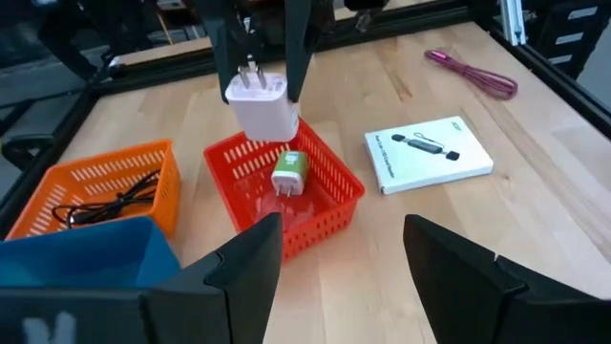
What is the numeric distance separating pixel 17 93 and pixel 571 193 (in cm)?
375.9

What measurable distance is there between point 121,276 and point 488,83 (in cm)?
50.3

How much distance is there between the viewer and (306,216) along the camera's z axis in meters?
0.326

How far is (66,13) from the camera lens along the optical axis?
87.83 inches

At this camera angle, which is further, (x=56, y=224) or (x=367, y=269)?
(x=56, y=224)

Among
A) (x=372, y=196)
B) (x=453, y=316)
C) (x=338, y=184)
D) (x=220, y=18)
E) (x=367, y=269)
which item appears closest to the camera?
(x=453, y=316)

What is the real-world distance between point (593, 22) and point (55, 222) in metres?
0.901

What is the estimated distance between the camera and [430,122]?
37.2 centimetres

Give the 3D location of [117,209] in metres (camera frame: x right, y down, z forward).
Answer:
(-0.223, 0.041, 0.360)

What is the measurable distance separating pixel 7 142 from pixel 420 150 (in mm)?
599

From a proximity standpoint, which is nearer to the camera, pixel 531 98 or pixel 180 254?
pixel 180 254

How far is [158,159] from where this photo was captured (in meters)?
0.379

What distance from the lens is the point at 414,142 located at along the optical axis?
353 millimetres

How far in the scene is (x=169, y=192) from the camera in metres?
0.344

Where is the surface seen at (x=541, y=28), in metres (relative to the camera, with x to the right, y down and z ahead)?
(0.425, -0.267, 0.556)

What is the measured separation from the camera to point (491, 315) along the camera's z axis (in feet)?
0.200

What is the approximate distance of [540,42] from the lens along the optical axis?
0.574m

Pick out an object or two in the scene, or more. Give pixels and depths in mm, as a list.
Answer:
- green-and-white plug (288, 172): 328 mm
- pale pink cube-shaped charger plug (260, 99): 207 mm
- small red basket (287, 195): 346 mm
